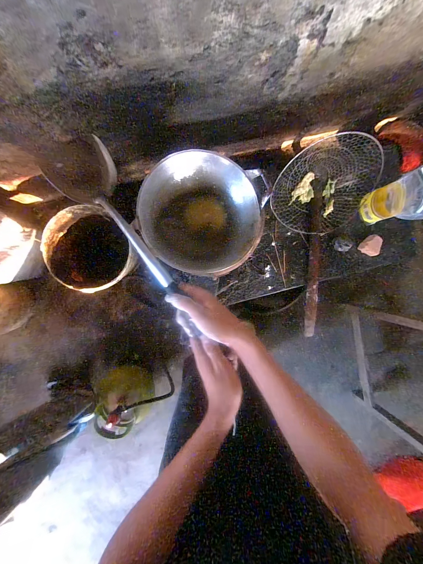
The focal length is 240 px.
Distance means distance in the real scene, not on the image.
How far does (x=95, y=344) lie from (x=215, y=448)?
3.604 feet

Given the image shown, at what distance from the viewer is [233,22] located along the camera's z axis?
0.559 m

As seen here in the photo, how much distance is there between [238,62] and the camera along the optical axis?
67.7 centimetres

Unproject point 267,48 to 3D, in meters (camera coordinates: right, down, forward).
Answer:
(0.152, -0.632, 0.660)

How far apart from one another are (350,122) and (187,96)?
3.044 feet

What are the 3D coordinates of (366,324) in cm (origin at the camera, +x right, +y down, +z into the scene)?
(88.1, 24.5, 139.1)

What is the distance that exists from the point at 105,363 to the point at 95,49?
3.995 feet

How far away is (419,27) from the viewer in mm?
798

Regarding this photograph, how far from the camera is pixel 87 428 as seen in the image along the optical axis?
1.419m

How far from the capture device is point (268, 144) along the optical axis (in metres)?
1.321

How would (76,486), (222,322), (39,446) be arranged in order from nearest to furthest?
(222,322) < (39,446) < (76,486)

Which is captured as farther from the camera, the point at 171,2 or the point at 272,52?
the point at 272,52

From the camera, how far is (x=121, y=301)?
1325mm

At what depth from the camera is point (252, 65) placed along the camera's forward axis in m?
0.710

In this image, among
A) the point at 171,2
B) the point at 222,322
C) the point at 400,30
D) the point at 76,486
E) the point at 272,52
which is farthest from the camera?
the point at 76,486

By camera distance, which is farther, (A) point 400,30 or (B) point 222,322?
(A) point 400,30

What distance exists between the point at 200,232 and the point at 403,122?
1.603 m

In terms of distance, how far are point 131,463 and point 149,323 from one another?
93.5cm

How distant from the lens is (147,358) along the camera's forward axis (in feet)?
4.393

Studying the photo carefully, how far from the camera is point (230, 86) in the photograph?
0.764 meters

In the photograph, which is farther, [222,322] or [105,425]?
[105,425]

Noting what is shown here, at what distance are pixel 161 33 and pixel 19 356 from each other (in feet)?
5.161

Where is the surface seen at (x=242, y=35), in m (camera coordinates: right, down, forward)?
(0.077, -0.606, 0.600)
